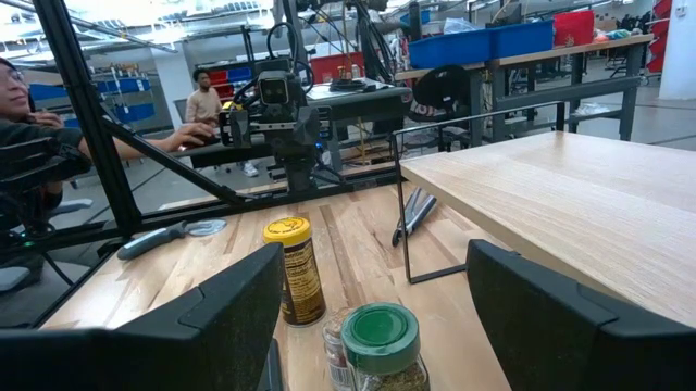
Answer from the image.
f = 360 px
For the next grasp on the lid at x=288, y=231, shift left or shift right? The lid at x=288, y=231 is positioned to the gripper's left.
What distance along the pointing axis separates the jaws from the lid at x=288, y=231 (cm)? The forward distance from the fingertips along the approach axis to the lid at x=288, y=231 is 21.6 cm.
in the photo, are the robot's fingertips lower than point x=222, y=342 No.
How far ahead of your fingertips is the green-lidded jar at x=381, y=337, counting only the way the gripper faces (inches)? The gripper's remaining advance to be level with the green-lidded jar at x=381, y=337 is 2.3 in.
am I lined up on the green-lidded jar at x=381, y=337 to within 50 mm no
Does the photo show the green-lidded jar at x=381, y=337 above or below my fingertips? In the photo, the green-lidded jar at x=381, y=337 is below the fingertips.
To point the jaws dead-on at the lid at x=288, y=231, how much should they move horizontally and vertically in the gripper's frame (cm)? Aligning the claw with the lid at x=288, y=231 in the gripper's frame takes 6.7 cm to the left and 9.7 cm down.
